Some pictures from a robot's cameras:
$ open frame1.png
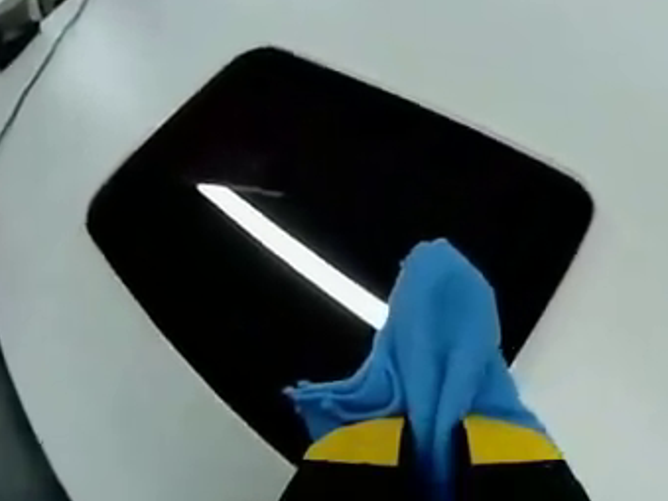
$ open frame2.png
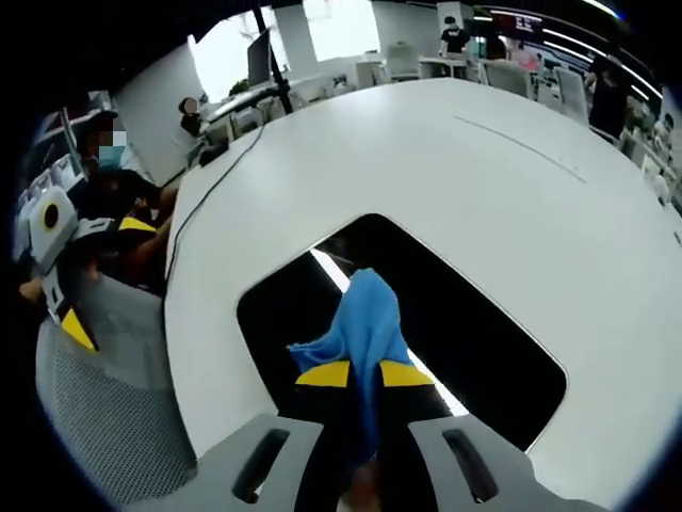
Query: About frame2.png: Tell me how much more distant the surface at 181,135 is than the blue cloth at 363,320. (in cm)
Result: Close to 136 cm.
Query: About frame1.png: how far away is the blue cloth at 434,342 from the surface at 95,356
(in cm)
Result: 15 cm
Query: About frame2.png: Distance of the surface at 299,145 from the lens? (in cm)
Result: I'd estimate 36 cm.
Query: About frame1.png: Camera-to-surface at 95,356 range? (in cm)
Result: Its depth is about 17 cm.
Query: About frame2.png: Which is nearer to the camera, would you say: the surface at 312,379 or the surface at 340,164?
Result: The surface at 312,379 is nearer.
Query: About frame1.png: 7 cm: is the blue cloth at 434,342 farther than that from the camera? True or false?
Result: True.
